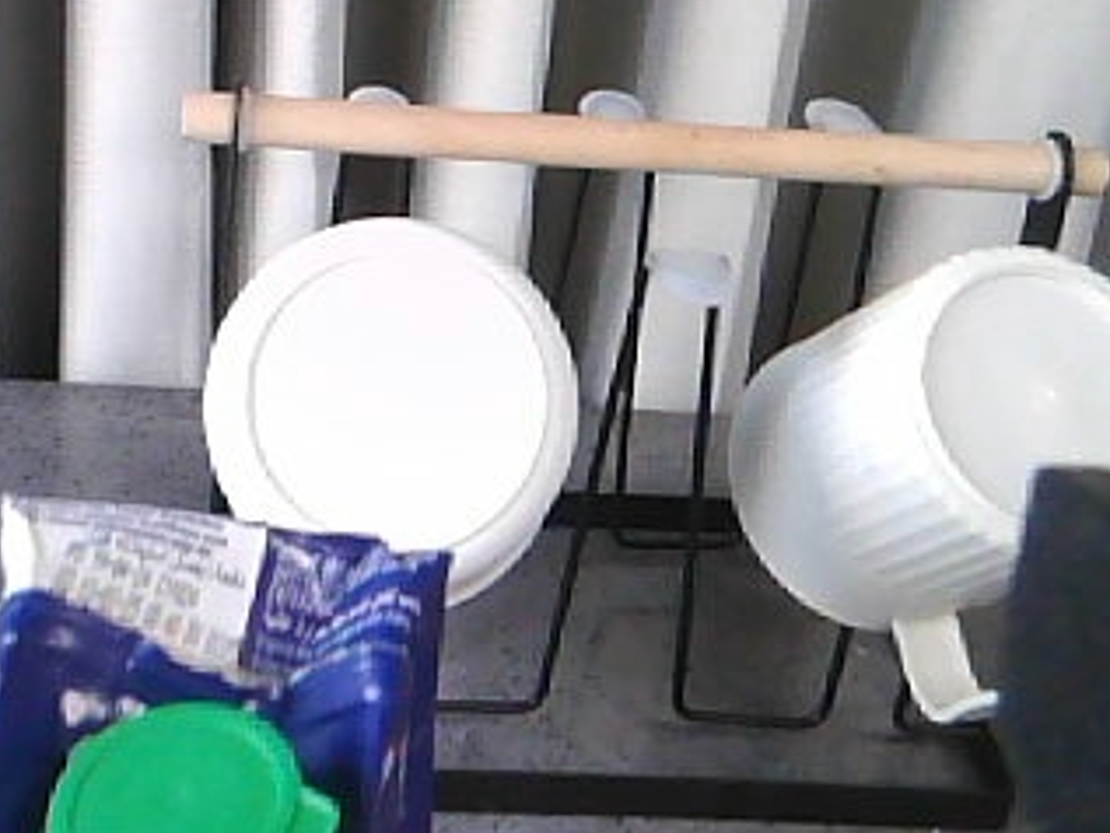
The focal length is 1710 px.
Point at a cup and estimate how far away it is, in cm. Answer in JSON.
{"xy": [894, 435], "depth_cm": 40.0}
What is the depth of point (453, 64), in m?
0.59
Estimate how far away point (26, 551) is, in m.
0.23
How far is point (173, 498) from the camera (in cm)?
58.5
